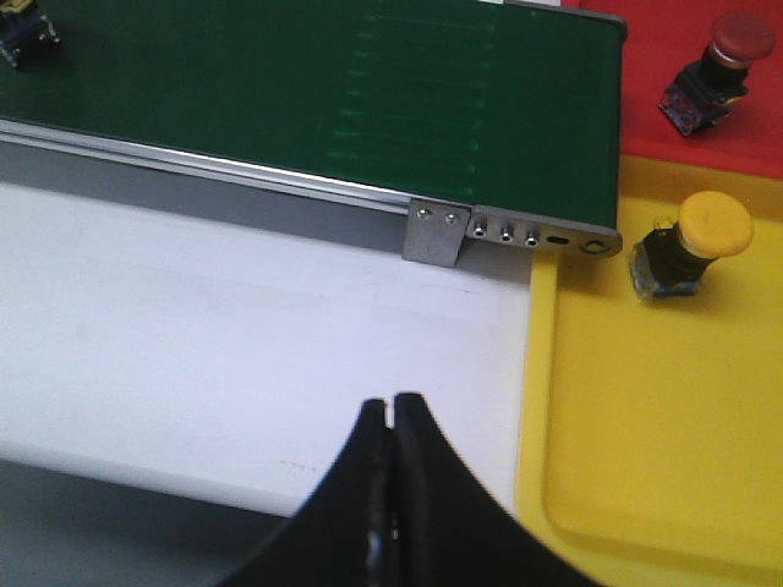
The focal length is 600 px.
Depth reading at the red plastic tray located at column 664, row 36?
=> 47.0 cm
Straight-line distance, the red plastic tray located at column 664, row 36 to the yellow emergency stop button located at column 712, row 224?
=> 23.0 cm
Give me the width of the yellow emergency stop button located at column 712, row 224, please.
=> 3.8 cm
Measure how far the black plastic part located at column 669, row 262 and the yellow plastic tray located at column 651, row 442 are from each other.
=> 10.1 cm
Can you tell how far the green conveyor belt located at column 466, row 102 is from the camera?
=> 34.6 cm
